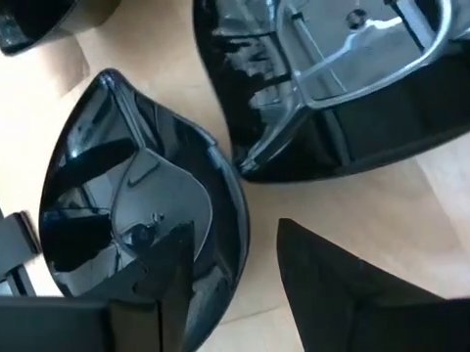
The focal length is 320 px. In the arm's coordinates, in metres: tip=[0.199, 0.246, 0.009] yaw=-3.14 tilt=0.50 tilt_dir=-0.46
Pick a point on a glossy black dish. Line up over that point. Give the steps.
Glossy black dish: pixel (140, 184)
Spot straight below the gripper: (233, 230)
Gap right in the picture ≈ -0.025 m
Gap up in the picture ≈ 0.017 m
Picture right, in the arm's axes = (cos(yaw), sin(yaw)) = (cos(-3.14), sin(-3.14)) = (-1.000, -0.002)
Picture up, in the arm's axes = (-sin(yaw), cos(yaw)) = (0.002, -1.000)
Move = gap right × picture right + gap up × picture up = -0.025 × (-1.000, -0.002) + 0.017 × (0.002, -1.000) = (0.025, -0.017) m
Target = tip + move = (0.199, 0.246) + (0.025, -0.017) = (0.224, 0.229) m
Distance to move = √(0.025² + (-0.017)²) = 0.030 m
Lined up already (within 0.02 m)? 0.030 ≥ 0.02, so no
